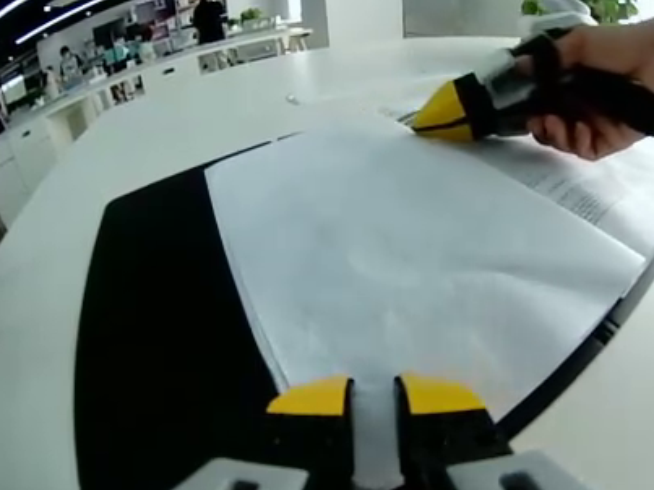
distance camera the point at (374, 266)
Measure in centimetres.
17.3 cm
How far away does the blank page at (401, 258) sit from the point where this was shot? Measure in centimetres.
17.3 cm
